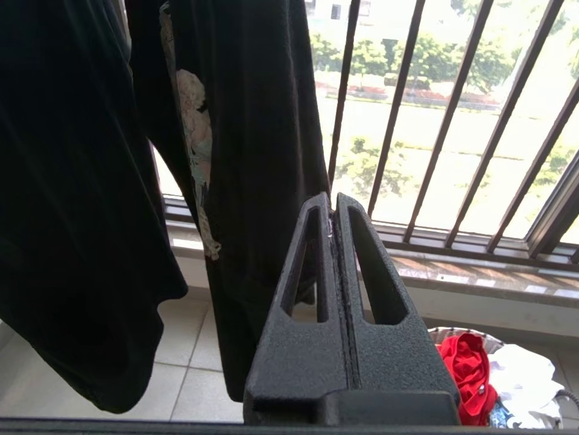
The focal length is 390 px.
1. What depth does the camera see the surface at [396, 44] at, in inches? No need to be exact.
It's roughly 33 in from the lens.
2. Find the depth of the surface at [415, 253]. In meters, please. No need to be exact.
Its depth is about 1.21 m.
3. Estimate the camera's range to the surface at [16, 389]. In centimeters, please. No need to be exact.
Maybe 116 cm.
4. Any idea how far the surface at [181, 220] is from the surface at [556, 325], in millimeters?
I get 1258 mm.
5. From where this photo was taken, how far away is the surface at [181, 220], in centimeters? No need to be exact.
Close to 126 cm.
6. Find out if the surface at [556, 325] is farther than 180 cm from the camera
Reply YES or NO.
NO
